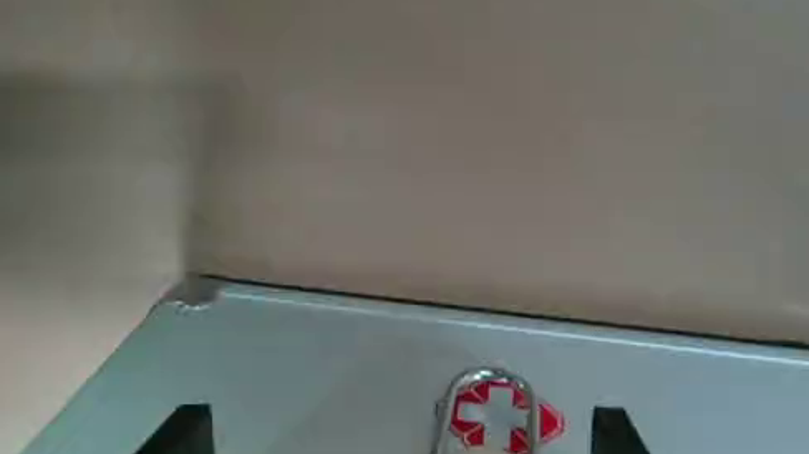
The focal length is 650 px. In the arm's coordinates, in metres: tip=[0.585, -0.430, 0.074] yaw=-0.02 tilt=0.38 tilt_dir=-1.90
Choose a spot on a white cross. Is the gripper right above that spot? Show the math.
White cross: pixel (503, 416)
Where the gripper would land: (445, 253)
Gap right in the picture ≈ 0.023 m
Gap up in the picture ≈ -0.015 m
Picture right, in the arm's axes = (cos(yaw), sin(yaw)) = (cos(-0.02), sin(-0.02)) = (1.000, -0.020)
Picture up, in the arm's axes = (-sin(yaw), cos(yaw)) = (0.020, 1.000)
Move = gap right * picture right + gap up * picture up = 0.023 * (1.000, -0.020) + (-0.015) * (0.020, 1.000) = (0.023, -0.015) m
Goal = tip + move = (0.585, -0.430) + (0.023, -0.015) = (0.608, -0.445) m
Distance to move = sqrt(0.023^2 + (-0.015)^2) = 0.027 m
Lined up (within 0.02 m)? 0.027 >= 0.02, so no
